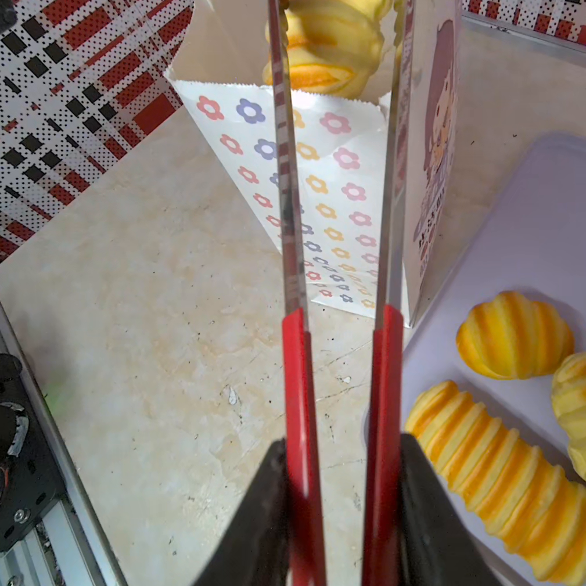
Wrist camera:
how far forward along the approach axis is the paper bag seen at column 220, row 59 relative to the finger tips
(in inches) Digits only. -> 7.7
State the up/down offset of the paper bag seen at column 220, row 59 from the gripper's pointing line in the tool frame. (in inches) Digits only. Positive means up. -> 3.0
I'm aiming for the paper bag seen at column 220, row 59: left or right from here? -> left
